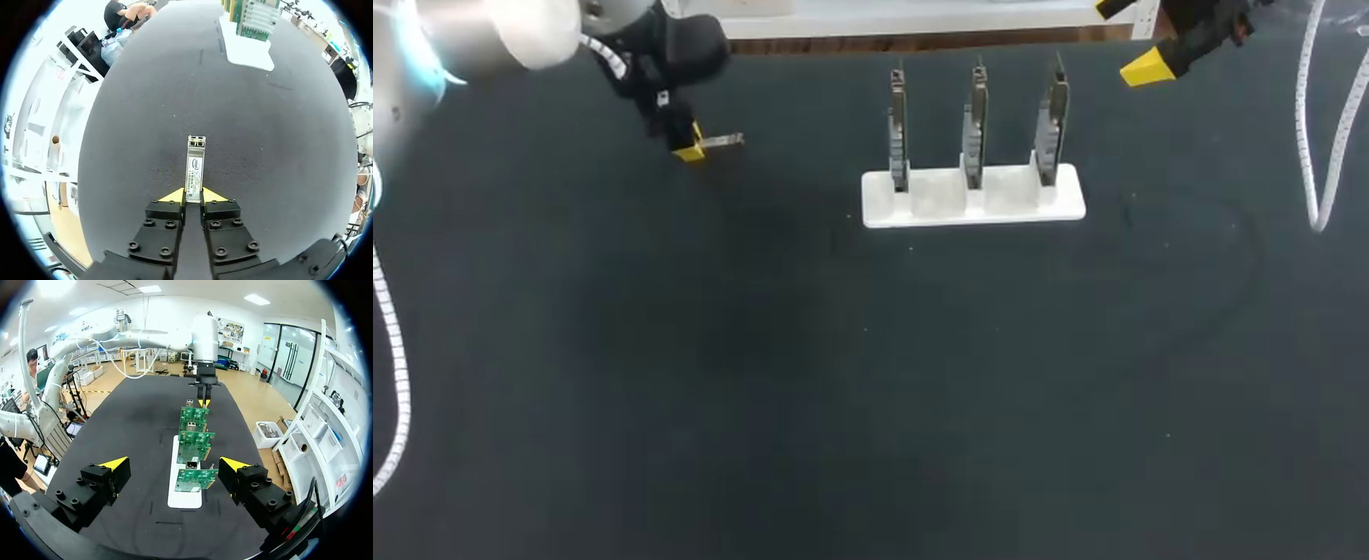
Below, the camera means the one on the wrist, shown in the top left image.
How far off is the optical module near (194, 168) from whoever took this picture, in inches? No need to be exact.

Its depth is about 4 in.

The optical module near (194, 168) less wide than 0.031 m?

yep

